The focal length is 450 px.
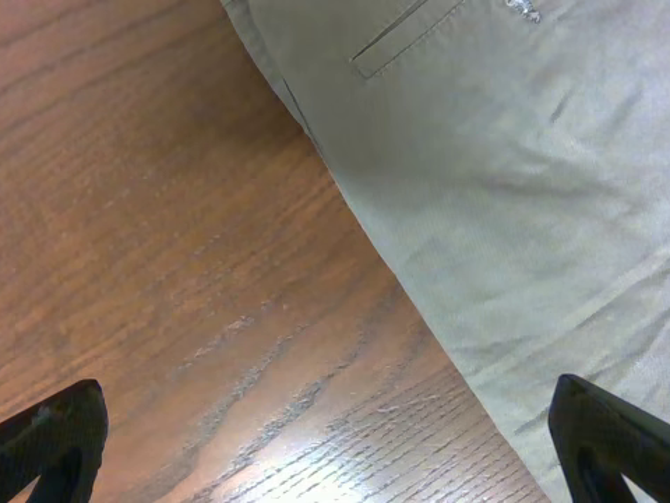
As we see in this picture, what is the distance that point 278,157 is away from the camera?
0.683 feet

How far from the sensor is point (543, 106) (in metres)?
0.187

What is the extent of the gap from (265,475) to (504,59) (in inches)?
8.26

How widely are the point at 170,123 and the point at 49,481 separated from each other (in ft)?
0.539

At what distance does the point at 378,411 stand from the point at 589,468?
0.131 metres

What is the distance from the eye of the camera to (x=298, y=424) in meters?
0.207

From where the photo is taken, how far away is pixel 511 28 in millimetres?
186

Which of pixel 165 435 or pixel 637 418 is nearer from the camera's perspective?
pixel 637 418

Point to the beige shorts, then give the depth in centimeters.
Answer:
[579,182], 18.8 centimeters

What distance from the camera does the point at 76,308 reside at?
209mm

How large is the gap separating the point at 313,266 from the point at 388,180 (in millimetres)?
51

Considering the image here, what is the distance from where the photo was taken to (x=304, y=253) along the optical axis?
20.8 cm

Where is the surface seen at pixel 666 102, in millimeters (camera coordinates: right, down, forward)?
(134, -60, 185)

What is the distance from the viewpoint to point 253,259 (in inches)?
8.19

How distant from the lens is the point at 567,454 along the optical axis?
9.0cm

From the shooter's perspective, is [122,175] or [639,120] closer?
[639,120]

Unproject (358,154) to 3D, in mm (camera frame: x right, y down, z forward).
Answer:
(10, -41, 193)
